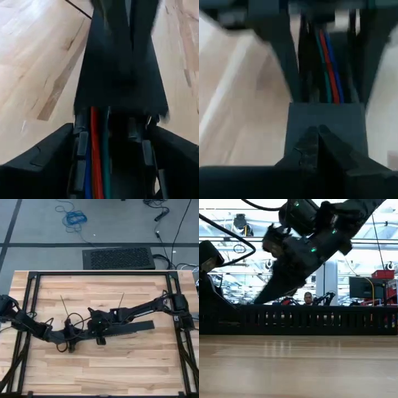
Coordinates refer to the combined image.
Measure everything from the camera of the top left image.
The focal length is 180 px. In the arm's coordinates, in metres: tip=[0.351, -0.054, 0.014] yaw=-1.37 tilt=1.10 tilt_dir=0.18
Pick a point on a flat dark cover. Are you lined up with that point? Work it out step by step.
Flat dark cover: pixel (119, 83)
Spot straight below the gripper: (111, 132)
Error right in the picture ≈ 0.003 m
Error up in the picture ≈ 0.020 m
Picture right, in the arm's axes = (cos(yaw), sin(yaw)) = (cos(-1.37), sin(-1.37)) = (0.199, -0.980)
Picture up, in the arm's axes = (-sin(yaw), cos(yaw)) = (0.980, 0.199)
Move = error right * picture right + error up * picture up = 0.003 * (0.199, -0.980) + 0.020 * (0.980, 0.199) = (0.020, 0.001) m
Goal = tip + move = (0.351, -0.054) + (0.020, 0.001) = (0.371, -0.053) m
Length of the move = sqrt(0.020^2 + 0.001^2) = 0.02002 m
Lined up (within 0.02 m)? 0.02002 >= 0.02, so no
